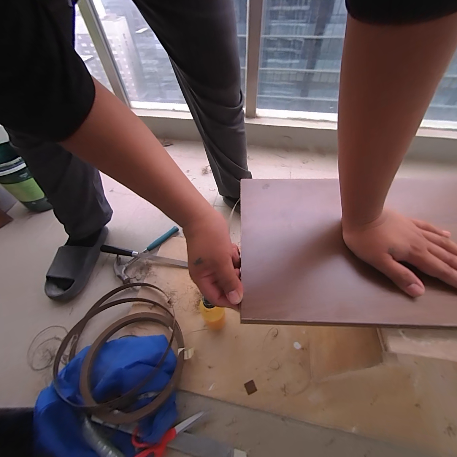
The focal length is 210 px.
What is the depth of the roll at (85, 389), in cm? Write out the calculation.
Edge pixels: (122, 285), (122, 425)
True size ≈ 34.3 cm
Size in the image = 425 - 285 = 140 px
Depth = focal length · true size / size in the image = 210 · 34.3 / 140 = 51.4 cm
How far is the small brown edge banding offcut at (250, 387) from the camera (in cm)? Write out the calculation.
Edge pixels: (247, 381), (253, 393)
True size ≈ 3.2 cm
Size in the image = √((253 - 247)² + (393 - 381)²) = 13 px
Depth = focal length · true size / size in the image = 210 · 3.2 / 13 = 51.7 cm
